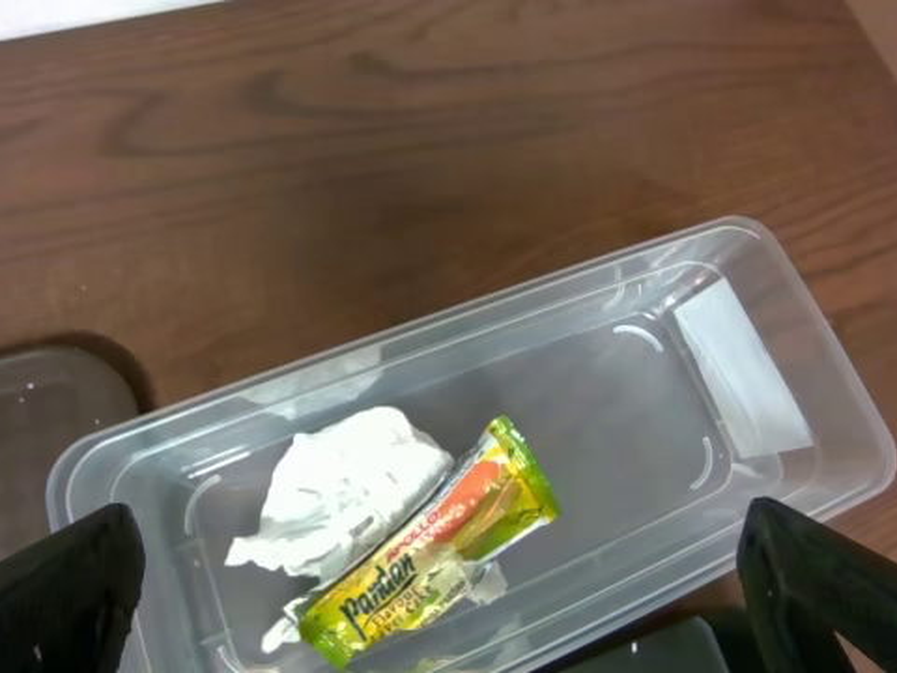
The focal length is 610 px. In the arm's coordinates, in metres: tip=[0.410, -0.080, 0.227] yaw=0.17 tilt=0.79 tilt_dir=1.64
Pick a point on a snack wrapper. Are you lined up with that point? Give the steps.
Snack wrapper: at (494, 501)
Going straight down, the gripper lands at: (387, 557)
Offset right in the picture ≈ 0.049 m
Offset up in the picture ≈ 0.024 m
Picture right, in the arm's axes = (cos(yaw), sin(yaw)) = (cos(0.17), sin(0.17)) = (0.986, 0.169)
Picture up, in the arm's axes = (-sin(yaw), cos(yaw)) = (-0.169, 0.986)
Move = offset right · picture right + offset up · picture up = 0.049 · (0.986, 0.169) + 0.024 · (-0.169, 0.986) = (0.044, 0.032) m
Goal = tip + move = (0.410, -0.080) + (0.044, 0.032) = (0.454, -0.048) m
Length of the move = √(0.044² + 0.032²) = 0.054 m
Lined up (within 0.02 m)? 0.054 ≥ 0.02, so no
